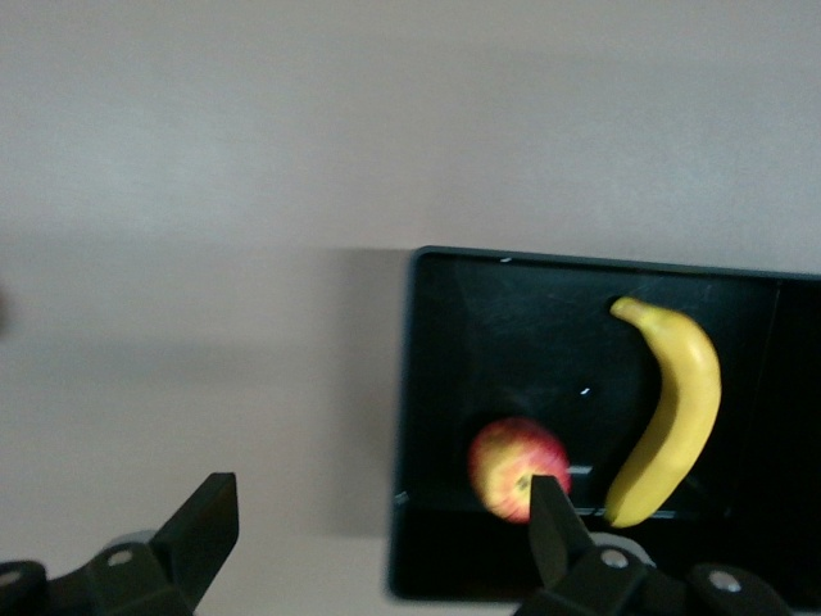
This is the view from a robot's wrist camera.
(1) When packing items in order from the camera's right side to its left side, would the gripper be packed before the apple?
Solution: No
(2) With the camera turning rightward, would whatever is at the centre of the current view leave the shot earlier or later than the banana?
Solution: Earlier
(3) Sweeping the banana away from the apple means moving it which way in the image, left or right?
Solution: Right
